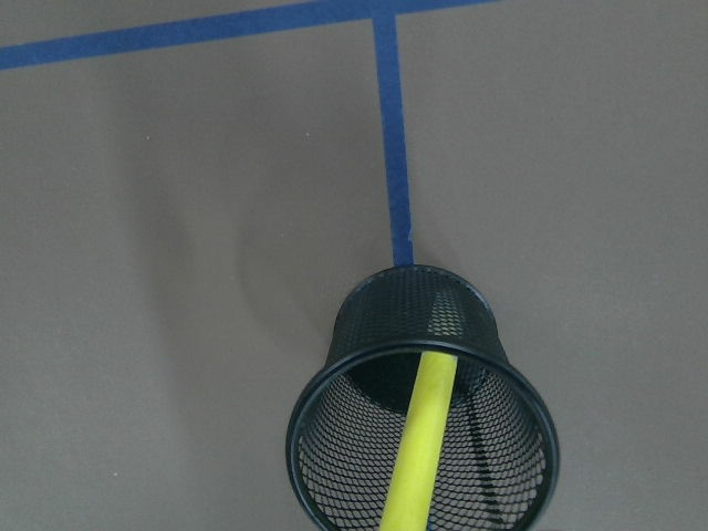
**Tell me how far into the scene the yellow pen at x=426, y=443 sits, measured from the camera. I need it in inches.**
7.2 in

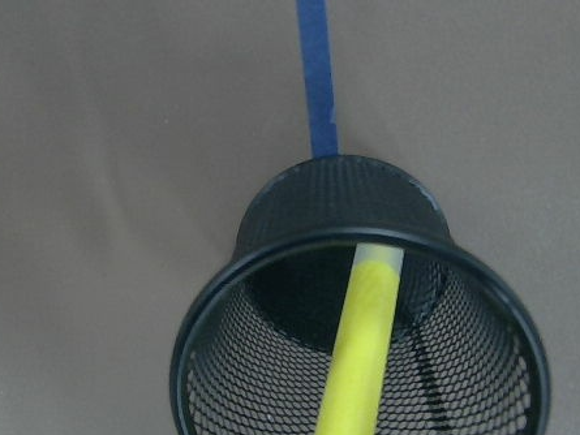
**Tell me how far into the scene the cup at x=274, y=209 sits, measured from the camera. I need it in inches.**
7.7 in

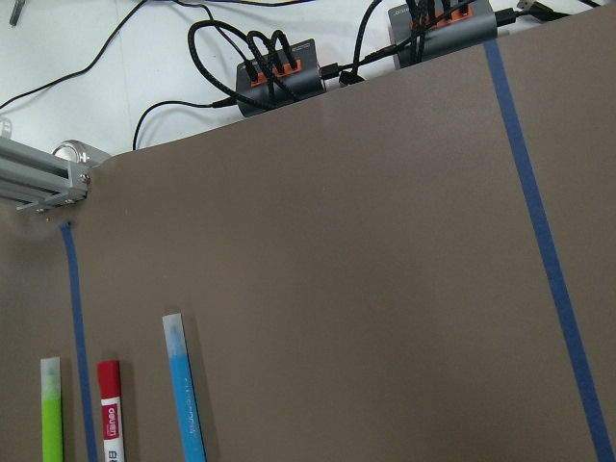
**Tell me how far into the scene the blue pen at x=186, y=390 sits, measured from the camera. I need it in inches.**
14.4 in

